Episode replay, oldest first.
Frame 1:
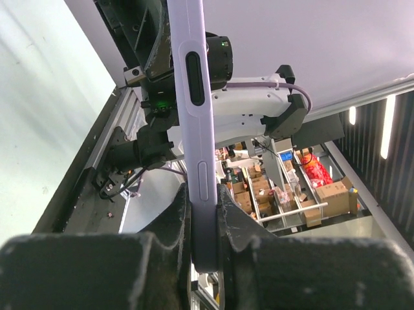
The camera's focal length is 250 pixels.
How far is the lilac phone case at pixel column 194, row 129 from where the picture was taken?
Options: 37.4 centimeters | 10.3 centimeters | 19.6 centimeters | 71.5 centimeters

10.3 centimeters

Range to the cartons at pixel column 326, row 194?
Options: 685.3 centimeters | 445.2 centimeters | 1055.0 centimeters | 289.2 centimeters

445.2 centimeters

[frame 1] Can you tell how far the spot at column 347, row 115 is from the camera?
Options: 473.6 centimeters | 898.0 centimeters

473.6 centimeters

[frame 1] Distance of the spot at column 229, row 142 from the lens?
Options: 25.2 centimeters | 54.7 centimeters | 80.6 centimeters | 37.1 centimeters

54.7 centimeters

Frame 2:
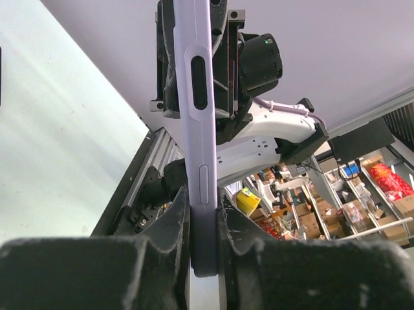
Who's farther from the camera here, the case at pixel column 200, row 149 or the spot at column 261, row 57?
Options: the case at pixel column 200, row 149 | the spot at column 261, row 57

the spot at column 261, row 57

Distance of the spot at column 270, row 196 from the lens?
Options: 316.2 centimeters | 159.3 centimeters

159.3 centimeters

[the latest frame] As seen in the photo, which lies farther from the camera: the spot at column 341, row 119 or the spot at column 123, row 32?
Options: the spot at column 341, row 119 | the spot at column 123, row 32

the spot at column 341, row 119

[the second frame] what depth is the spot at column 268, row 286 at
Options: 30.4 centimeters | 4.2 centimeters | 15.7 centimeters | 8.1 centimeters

4.2 centimeters

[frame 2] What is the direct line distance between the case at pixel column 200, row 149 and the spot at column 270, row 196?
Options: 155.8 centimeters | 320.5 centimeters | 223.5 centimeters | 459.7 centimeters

155.8 centimeters

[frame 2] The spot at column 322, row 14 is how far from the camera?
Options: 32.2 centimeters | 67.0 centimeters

67.0 centimeters

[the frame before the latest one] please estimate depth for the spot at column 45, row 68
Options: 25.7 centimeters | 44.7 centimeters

44.7 centimeters

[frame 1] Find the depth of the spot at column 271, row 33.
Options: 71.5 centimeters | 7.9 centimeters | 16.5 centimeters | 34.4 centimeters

71.5 centimeters

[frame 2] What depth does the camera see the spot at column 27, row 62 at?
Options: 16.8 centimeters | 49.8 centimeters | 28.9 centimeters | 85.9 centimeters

49.8 centimeters

